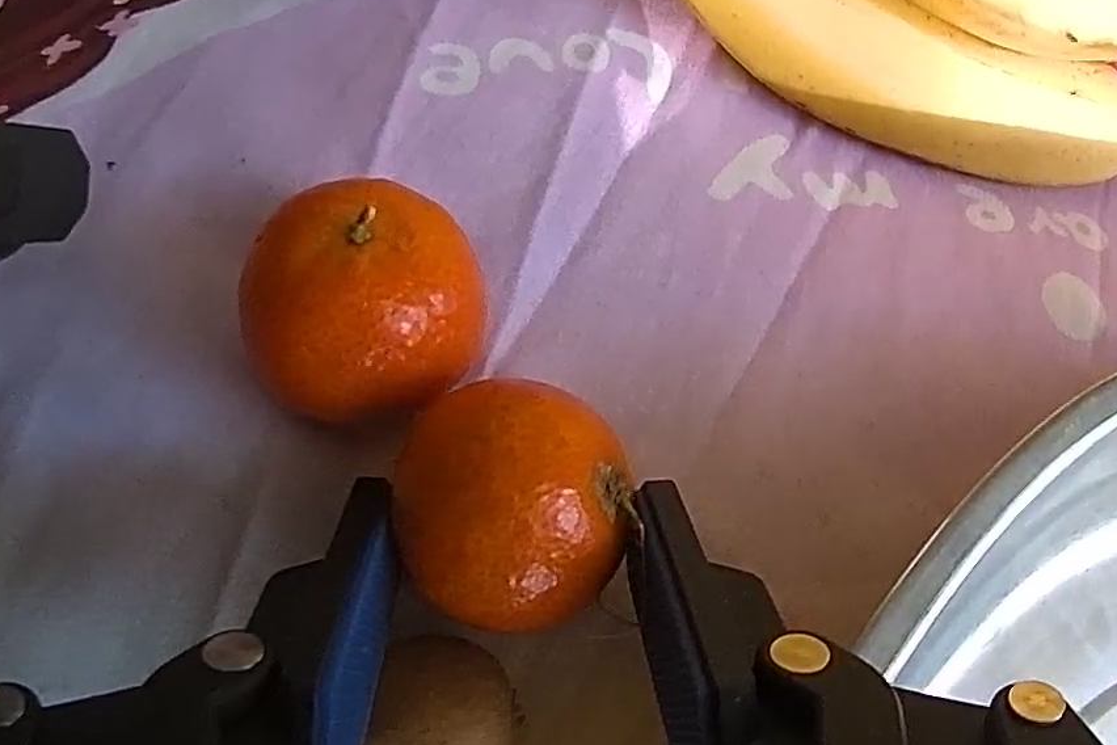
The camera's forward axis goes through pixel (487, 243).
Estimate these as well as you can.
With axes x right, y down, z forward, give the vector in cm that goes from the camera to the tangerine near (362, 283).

(-2.1, -0.1, 11.6)

